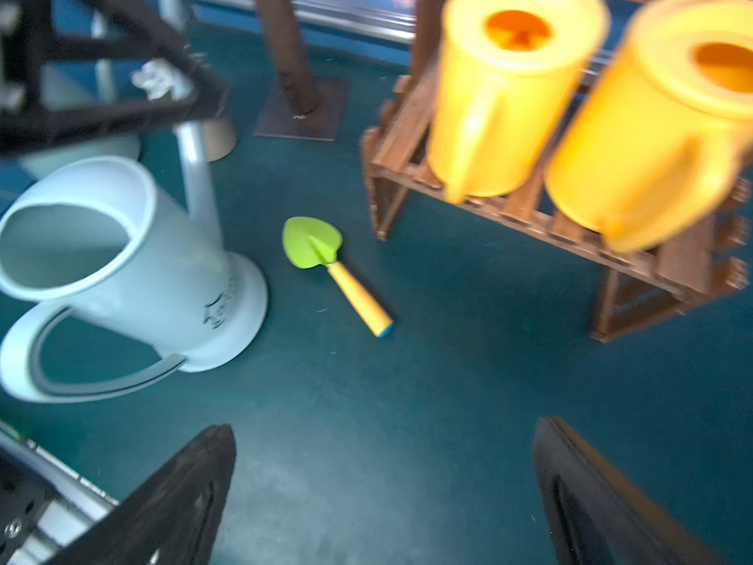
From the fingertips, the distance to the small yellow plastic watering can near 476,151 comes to 7 in.
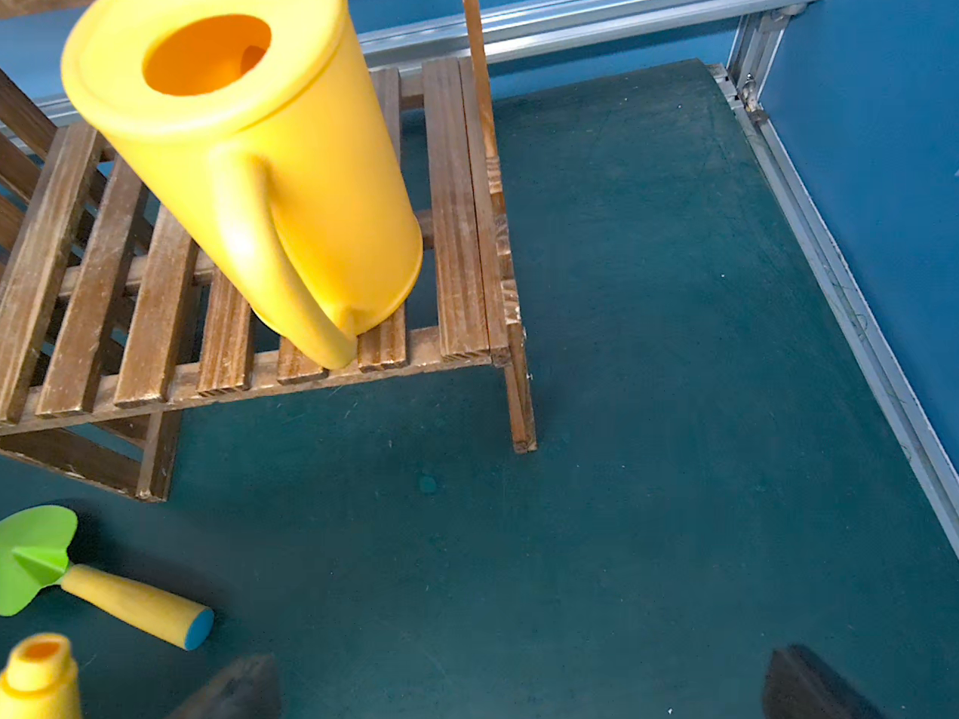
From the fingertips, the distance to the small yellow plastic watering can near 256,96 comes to 6 in.
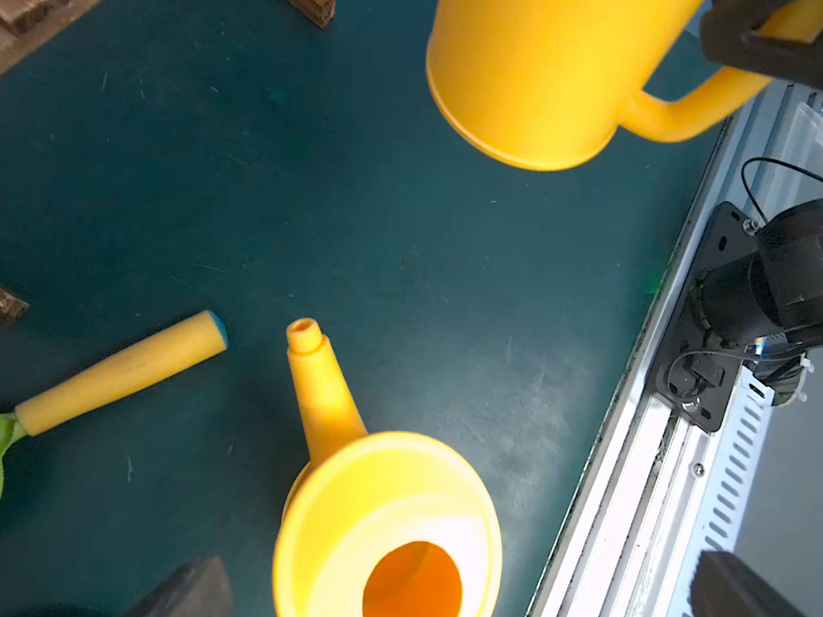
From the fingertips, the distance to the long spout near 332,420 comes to 6 in.
